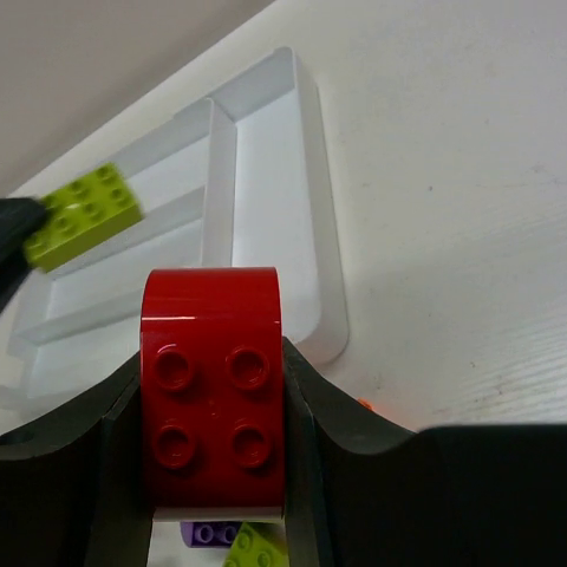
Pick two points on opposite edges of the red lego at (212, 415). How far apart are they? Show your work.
Real span ~ 5.2 cm
Endpoints: (209, 270), (214, 508)
Span in the image = sqrt((214 - 209)**2 + (508 - 270)**2) = 238 px
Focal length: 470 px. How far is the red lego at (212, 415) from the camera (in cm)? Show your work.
Depth = focal length * real span / span in the image = 470 * 5.2 / 238 = 10.3 cm
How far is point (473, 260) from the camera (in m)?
0.272
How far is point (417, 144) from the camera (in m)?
0.326
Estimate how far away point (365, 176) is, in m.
0.341
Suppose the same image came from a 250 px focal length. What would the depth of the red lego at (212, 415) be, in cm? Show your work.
Depth = focal length * real span / span in the image = 250 * 5.2 / 238 = 5.5 cm
